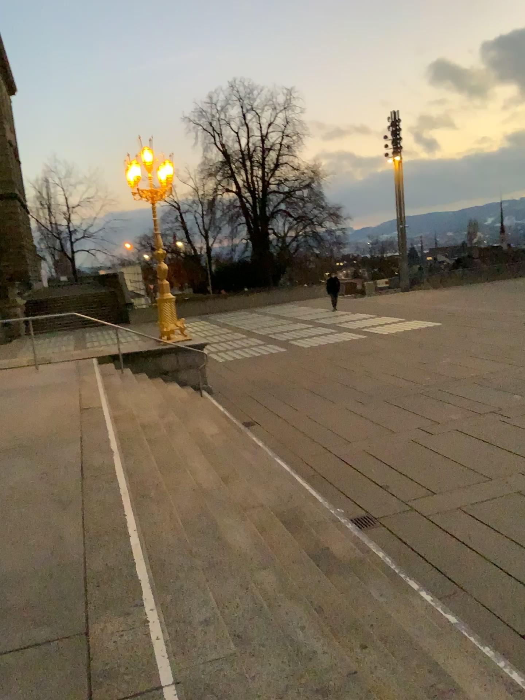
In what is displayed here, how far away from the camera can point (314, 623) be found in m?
3.37

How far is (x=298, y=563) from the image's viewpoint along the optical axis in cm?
420

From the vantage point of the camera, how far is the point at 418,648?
11.2 feet

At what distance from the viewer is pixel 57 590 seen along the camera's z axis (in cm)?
306

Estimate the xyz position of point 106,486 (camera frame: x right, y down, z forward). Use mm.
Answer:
(-1177, 1099, 4426)

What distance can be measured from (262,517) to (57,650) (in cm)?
250

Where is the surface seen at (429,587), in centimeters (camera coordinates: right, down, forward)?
(131, 191, 453)

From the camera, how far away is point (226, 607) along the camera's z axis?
3229 mm

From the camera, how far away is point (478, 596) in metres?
4.46

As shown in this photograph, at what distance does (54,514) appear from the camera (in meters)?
4.03

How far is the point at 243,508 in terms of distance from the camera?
4.89 m

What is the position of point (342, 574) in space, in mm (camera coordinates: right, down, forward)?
(594, 1711, 4293)

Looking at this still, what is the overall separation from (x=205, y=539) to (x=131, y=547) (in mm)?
647

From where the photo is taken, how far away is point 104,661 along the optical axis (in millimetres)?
2475
